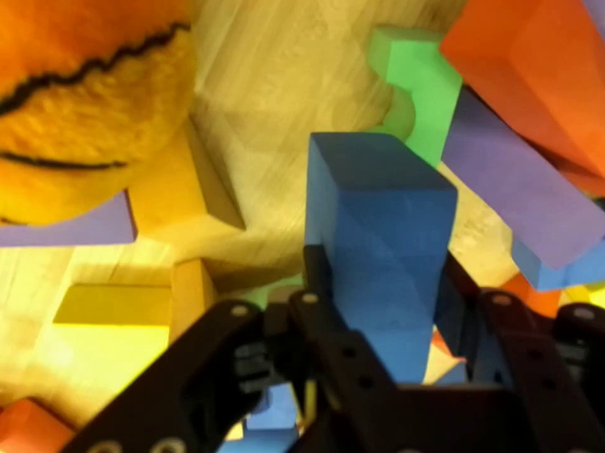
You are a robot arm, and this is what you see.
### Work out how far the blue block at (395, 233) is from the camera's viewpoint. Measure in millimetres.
Around 135 mm.

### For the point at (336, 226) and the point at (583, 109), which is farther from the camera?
The point at (583, 109).

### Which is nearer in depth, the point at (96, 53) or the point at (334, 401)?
The point at (334, 401).

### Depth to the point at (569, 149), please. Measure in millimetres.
Around 221 mm.

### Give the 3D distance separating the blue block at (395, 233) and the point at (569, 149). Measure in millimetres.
Around 136 mm.

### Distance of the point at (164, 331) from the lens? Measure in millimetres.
Around 282 mm.

